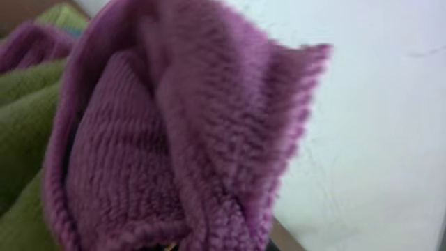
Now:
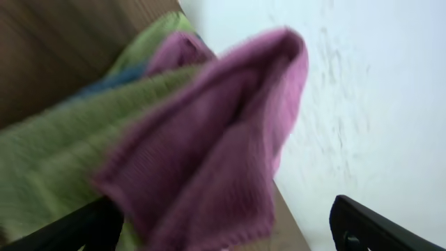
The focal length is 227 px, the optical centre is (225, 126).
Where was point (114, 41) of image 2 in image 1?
out of view
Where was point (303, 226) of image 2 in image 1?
[284, 218]
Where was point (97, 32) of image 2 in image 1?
out of view
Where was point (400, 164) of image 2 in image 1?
[362, 141]
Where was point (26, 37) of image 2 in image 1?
out of view
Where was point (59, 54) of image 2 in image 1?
out of view
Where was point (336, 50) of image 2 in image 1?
[268, 26]
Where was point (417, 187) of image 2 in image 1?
[383, 161]
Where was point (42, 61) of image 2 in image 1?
out of view
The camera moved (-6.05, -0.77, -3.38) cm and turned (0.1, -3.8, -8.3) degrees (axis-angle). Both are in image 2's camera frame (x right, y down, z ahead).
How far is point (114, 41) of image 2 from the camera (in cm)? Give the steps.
Same point in image 1: out of view, so can't triangulate
Estimated depth ≈ 20.2 cm
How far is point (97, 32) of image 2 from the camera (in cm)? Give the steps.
Same point in image 1: out of view, so can't triangulate
Estimated depth ≈ 18.9 cm
